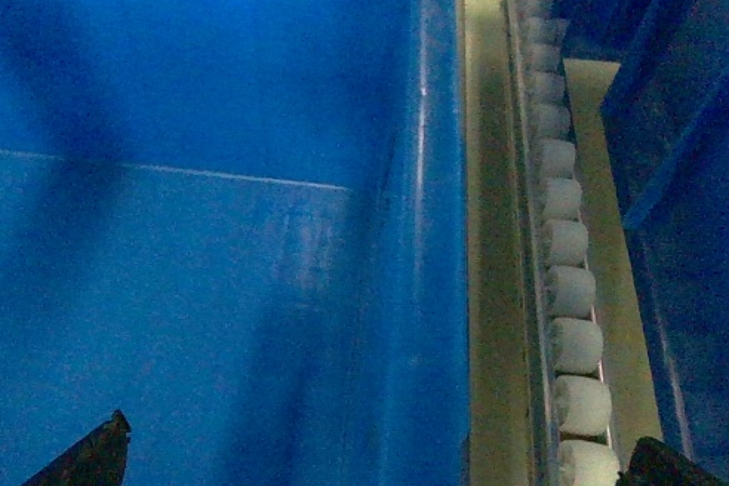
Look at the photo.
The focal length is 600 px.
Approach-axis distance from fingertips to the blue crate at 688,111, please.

256 mm

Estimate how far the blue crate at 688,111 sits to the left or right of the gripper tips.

192 mm right

